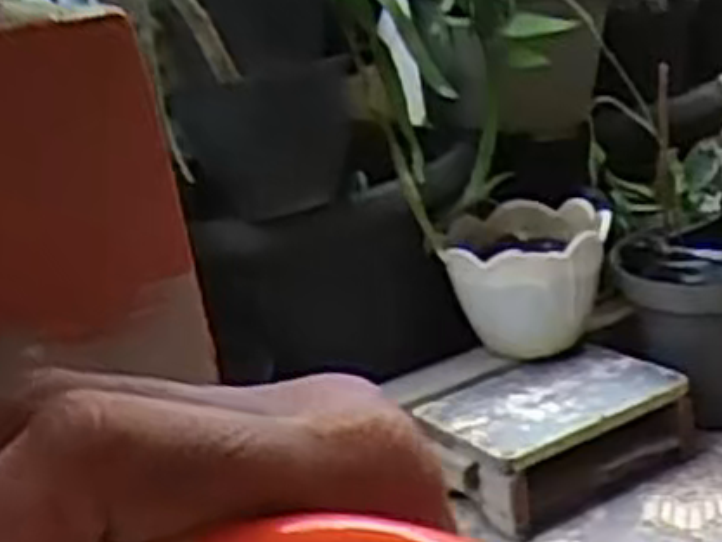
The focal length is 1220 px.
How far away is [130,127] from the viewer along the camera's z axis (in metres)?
0.266

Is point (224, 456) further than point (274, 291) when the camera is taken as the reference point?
No

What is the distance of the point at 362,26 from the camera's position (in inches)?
56.79

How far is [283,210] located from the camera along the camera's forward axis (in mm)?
1366

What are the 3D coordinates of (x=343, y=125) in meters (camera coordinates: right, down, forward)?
(-0.016, -0.157, 1.399)

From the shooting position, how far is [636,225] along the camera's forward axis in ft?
5.024

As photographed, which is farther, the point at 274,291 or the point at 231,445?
the point at 274,291

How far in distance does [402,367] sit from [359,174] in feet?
0.739

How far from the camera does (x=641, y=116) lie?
4.942ft

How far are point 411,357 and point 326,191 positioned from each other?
0.705ft

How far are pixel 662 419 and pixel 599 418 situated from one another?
3.93 inches

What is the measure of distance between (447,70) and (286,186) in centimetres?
24.7

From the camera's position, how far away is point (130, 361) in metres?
0.273

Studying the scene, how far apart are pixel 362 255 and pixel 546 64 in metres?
0.304

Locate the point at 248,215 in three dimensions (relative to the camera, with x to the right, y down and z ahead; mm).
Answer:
(-117, -56, 1369)

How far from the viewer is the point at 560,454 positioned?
1.262m

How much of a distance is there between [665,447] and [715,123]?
21.49 inches

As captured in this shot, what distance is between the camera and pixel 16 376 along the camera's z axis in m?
0.264

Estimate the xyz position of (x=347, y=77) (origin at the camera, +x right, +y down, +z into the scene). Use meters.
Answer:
(-0.011, -0.211, 1.413)

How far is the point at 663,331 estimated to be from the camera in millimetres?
1392
